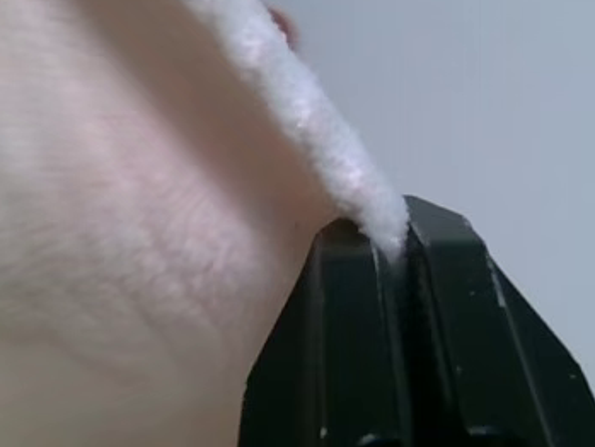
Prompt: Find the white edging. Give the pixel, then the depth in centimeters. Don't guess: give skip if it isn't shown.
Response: <227, 7>, 7 cm

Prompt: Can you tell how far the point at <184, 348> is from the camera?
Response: 11 cm

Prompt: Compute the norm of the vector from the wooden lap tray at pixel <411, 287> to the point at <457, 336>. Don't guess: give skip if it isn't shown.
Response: skip

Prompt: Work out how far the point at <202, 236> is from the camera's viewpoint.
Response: 10 cm

